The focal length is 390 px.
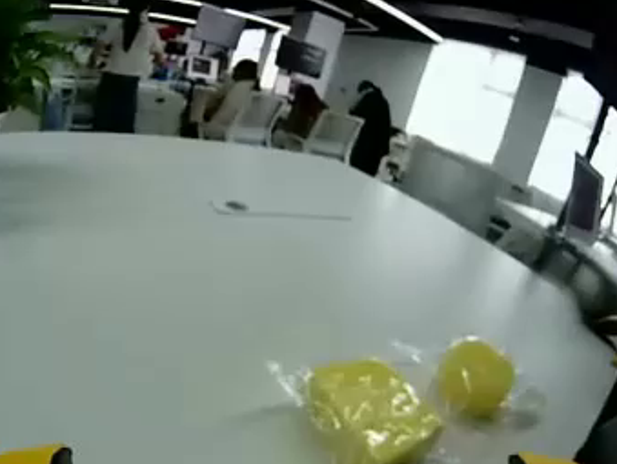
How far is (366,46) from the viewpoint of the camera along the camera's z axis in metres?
6.313

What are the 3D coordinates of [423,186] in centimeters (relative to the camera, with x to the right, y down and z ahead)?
(53.2, -21.8, 173.6)

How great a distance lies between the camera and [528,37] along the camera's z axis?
3697 millimetres

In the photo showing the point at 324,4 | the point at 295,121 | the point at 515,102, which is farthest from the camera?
the point at 324,4

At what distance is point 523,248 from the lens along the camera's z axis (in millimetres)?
2122

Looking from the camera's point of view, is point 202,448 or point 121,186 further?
point 121,186

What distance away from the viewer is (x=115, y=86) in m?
2.323

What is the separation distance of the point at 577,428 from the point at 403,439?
28.6 cm

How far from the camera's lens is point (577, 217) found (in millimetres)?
910

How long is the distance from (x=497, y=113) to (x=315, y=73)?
2.710m

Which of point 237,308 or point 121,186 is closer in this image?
point 237,308

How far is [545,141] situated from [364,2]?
327.2 cm

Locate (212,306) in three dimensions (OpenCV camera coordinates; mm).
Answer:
(-93, 72, 360)

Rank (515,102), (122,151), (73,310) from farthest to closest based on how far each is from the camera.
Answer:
1. (515,102)
2. (122,151)
3. (73,310)

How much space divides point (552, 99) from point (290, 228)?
5099 mm

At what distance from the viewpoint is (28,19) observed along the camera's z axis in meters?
0.374

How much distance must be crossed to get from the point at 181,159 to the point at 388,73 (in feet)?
19.581

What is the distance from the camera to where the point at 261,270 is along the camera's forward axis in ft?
1.502

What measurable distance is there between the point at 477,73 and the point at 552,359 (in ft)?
18.160

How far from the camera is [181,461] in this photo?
0.195m

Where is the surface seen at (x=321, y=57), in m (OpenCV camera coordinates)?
(0.144, -1.811, 3.696)

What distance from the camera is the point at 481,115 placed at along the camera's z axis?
491.4cm

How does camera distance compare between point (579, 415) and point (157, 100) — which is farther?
point (157, 100)
